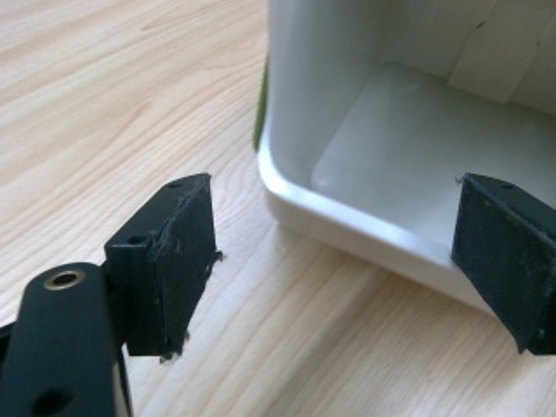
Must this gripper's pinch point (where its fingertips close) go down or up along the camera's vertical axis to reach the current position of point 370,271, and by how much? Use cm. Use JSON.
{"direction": "down", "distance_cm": 2.2}

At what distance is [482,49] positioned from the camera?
0.688 feet

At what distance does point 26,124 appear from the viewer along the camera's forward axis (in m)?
0.219

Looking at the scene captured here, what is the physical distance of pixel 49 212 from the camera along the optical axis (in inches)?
7.39

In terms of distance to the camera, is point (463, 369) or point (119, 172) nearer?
point (463, 369)

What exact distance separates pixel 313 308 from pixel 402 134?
114mm

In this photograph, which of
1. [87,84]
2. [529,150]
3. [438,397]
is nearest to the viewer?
[438,397]

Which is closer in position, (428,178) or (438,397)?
(438,397)

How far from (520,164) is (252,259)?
0.157m

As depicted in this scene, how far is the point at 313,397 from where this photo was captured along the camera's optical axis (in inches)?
5.57

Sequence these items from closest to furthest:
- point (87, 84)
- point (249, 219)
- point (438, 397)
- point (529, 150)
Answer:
point (438, 397) < point (249, 219) < point (529, 150) < point (87, 84)

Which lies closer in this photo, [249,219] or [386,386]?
[386,386]

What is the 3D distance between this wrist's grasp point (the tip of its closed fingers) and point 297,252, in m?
0.065

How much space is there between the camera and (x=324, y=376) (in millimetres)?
145

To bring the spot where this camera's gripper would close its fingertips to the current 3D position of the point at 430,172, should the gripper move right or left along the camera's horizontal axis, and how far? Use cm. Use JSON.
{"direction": "right", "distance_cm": 6.2}

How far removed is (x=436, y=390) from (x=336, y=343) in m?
0.042

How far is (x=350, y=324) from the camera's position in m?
0.156

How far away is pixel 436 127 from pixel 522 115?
2.24 inches

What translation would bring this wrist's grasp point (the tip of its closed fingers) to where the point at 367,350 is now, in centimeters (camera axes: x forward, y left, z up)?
(3.9, -1.7, -5.1)

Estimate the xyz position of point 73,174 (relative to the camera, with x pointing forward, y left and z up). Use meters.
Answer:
(0.200, 0.104, 0.017)

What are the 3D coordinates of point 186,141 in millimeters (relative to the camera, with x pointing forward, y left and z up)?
(210, 49, 37)

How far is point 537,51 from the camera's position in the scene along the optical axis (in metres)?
0.197

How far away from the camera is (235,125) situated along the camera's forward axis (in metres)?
0.216

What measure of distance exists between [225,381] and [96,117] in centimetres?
16.3

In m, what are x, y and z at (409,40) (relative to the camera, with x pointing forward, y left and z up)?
(0.228, -0.082, 0.105)

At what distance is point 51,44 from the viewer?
0.843 feet

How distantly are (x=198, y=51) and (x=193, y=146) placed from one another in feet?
0.274
